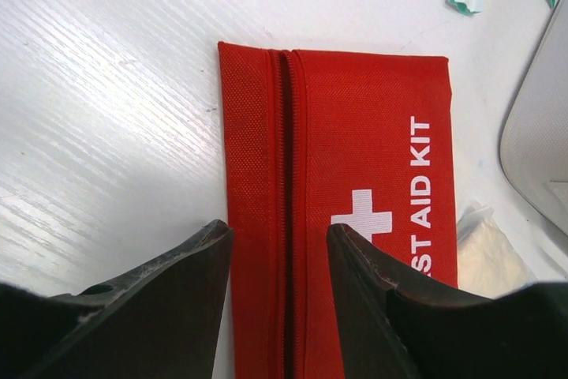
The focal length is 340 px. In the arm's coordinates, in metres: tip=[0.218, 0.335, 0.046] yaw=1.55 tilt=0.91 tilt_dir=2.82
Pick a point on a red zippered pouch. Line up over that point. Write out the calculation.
Red zippered pouch: at (337, 116)
Where the gripper would land: (268, 225)
Error right in the picture: about 0.033 m
Error up in the picture: about 0.053 m
Picture right, in the arm's axes = (cos(yaw), sin(yaw)) = (cos(1.55), sin(1.55)) = (0.021, 1.000)
Picture up, in the arm's axes = (-sin(yaw), cos(yaw)) = (-1.000, 0.021)
Move = error right * picture right + error up * picture up = 0.033 * (0.021, 1.000) + 0.053 * (-1.000, 0.021) = (-0.052, 0.034) m
Target = tip + move = (0.218, 0.335) + (-0.052, 0.034) = (0.166, 0.369) m
Distance to move = sqrt((-0.052)^2 + 0.034^2) = 0.062 m
Lined up before moving (within 0.02 m)? 0.062 >= 0.02, so no
